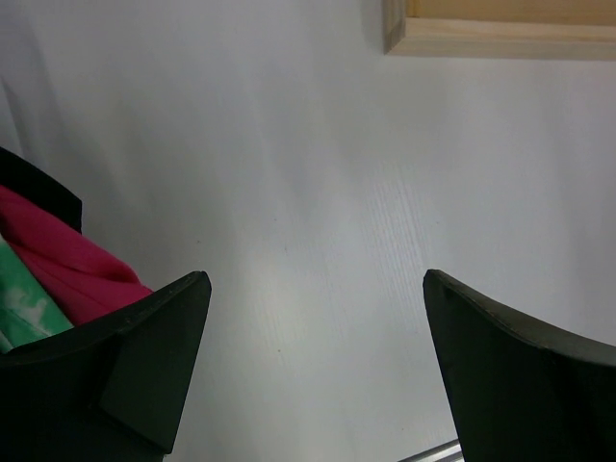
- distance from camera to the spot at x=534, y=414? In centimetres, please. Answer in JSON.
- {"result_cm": 7.3}
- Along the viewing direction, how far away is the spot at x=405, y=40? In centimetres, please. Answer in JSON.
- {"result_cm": 35.3}
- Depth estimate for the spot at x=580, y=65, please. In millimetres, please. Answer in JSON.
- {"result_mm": 434}
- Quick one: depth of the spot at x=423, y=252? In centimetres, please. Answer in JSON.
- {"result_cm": 41.4}
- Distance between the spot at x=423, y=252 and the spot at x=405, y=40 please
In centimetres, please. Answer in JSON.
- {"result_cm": 21.5}
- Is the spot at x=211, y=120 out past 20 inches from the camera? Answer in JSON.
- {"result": false}
